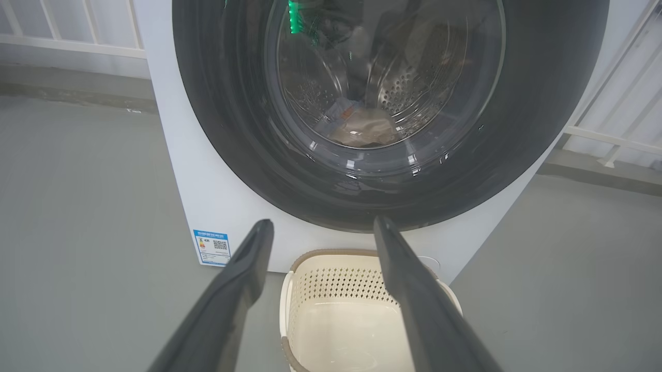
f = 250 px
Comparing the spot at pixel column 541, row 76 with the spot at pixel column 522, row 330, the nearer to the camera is the spot at pixel column 541, row 76.
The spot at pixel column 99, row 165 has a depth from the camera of 72.5 centimetres.
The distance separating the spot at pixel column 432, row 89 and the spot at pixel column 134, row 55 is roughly 115.9 centimetres.
